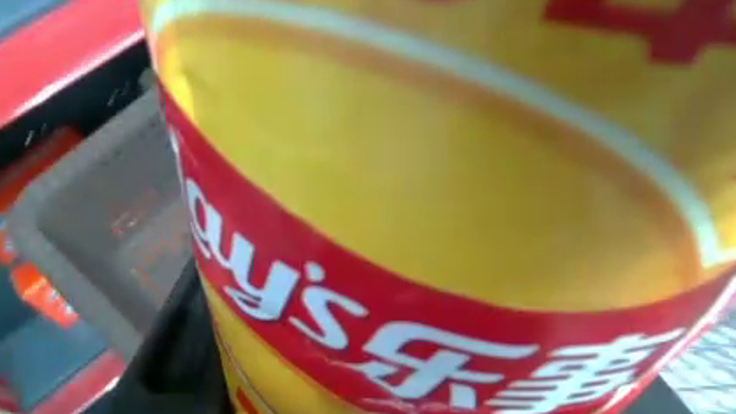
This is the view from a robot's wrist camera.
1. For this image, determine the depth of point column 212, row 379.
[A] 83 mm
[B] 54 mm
A
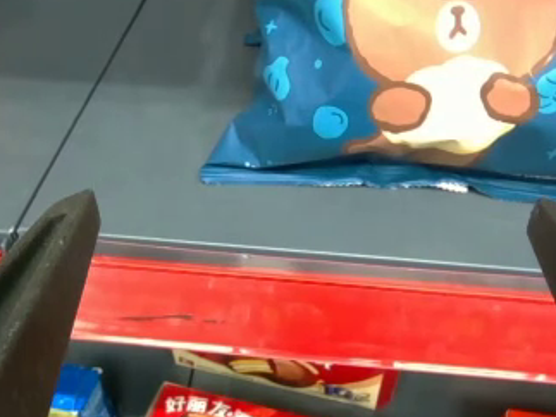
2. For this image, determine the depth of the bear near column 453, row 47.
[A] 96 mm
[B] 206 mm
B
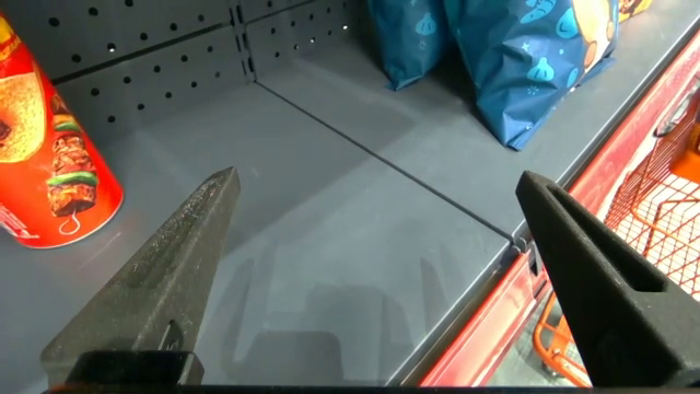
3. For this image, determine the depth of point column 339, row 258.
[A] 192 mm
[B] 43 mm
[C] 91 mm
A
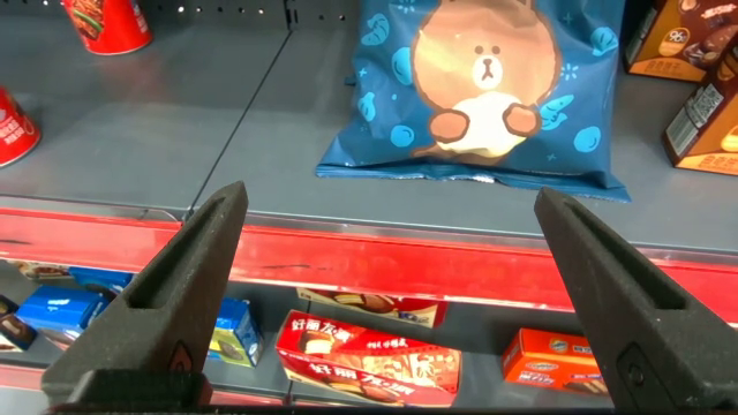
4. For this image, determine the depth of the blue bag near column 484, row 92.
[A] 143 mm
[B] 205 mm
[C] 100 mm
B
